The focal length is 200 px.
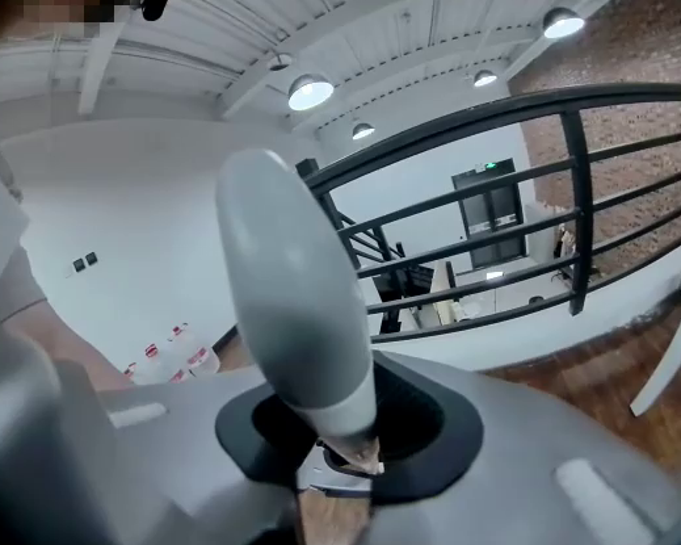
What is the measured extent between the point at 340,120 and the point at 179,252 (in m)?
5.342

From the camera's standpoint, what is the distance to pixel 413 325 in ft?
12.434

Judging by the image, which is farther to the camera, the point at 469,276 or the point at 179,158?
the point at 469,276

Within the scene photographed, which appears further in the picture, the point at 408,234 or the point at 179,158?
the point at 408,234

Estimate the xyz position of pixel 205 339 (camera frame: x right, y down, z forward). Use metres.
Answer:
(-1.403, 0.716, 1.838)

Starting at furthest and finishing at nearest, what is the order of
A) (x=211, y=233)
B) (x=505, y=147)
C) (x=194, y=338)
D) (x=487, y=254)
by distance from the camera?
(x=487, y=254) → (x=505, y=147) → (x=211, y=233) → (x=194, y=338)

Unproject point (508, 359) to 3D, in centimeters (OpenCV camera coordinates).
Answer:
(72.4, 40.2, 67.6)

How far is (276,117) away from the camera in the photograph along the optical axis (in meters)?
3.344

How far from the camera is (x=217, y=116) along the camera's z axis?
6.890 ft

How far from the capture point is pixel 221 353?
6.128ft

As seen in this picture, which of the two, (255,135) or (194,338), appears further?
(255,135)

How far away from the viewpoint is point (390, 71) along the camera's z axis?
8.419ft

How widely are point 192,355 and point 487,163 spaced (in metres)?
6.975

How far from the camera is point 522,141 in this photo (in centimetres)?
343.0

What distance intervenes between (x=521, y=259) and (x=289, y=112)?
7.659 m

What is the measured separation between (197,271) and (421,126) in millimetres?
2310

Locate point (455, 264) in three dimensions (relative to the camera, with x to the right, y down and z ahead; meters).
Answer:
(3.722, -0.200, 5.802)

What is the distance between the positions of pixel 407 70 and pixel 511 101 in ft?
13.169

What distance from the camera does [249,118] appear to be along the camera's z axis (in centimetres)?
268.4

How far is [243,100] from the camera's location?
201.3 centimetres

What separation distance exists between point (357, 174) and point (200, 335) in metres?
2.149

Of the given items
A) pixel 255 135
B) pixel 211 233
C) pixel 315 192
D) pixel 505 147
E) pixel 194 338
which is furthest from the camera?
pixel 505 147

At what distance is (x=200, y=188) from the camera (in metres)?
1.960
